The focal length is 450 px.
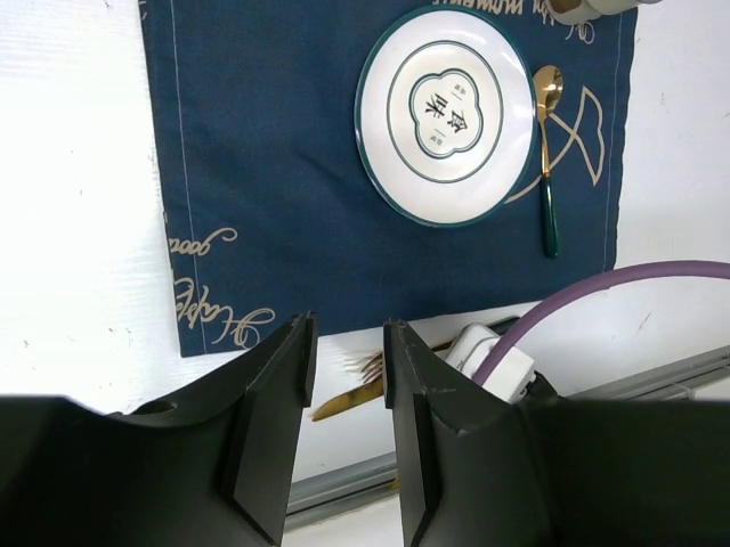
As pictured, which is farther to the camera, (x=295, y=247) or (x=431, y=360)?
(x=295, y=247)

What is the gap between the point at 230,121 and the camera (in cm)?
32.1

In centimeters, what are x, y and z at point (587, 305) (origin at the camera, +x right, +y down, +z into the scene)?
(25.5, 3.3, 51.1)

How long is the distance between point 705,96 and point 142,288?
632mm

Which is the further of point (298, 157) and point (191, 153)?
point (298, 157)

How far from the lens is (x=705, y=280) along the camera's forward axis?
591 mm

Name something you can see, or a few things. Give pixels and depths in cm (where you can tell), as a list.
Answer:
- gold spoon [549, 89]: 42.0 cm
- purple cable [618, 276]

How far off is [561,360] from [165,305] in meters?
0.423

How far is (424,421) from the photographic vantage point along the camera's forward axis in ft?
0.217

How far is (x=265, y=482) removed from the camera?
92 millimetres

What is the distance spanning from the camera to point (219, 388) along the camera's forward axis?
8.6 cm

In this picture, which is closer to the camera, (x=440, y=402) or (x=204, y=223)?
(x=440, y=402)

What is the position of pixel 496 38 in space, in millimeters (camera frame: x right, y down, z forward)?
(114, -208, 386)

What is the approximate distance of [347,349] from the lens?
40.1 centimetres

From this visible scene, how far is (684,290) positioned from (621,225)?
0.165m

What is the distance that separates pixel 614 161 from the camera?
478mm

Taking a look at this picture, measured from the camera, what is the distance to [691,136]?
0.523 metres

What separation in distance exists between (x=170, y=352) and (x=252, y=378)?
0.923 feet
